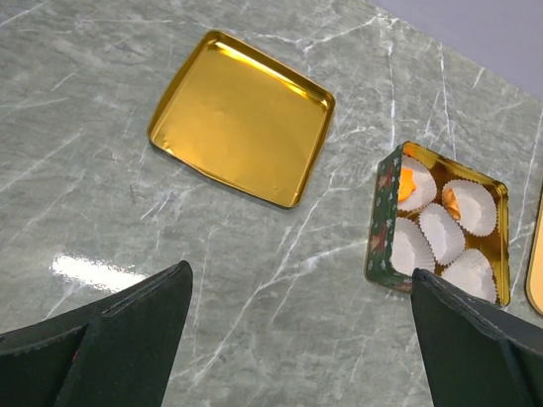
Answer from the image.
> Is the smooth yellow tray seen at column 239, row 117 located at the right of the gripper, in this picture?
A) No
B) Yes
A) No
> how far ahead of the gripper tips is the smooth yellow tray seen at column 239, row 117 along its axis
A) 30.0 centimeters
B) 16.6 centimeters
A) 30.0 centimeters
